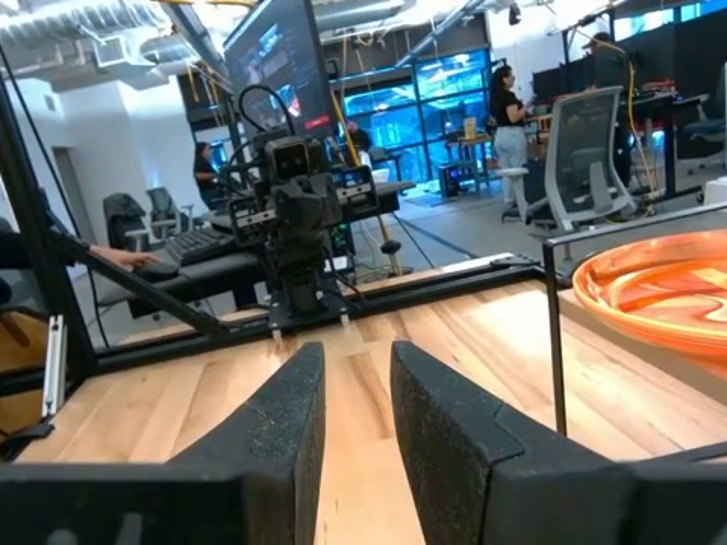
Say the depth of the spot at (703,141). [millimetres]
The depth is 4754 mm.
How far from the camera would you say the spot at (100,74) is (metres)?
About 4.371 m.
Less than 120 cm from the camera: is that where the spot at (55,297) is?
yes
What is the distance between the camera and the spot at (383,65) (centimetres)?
Roughly 504.3 cm from the viewpoint.
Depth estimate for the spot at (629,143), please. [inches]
166.1 in, roughly.
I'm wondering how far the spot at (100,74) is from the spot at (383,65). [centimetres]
Roughly 274.5 cm in a straight line.
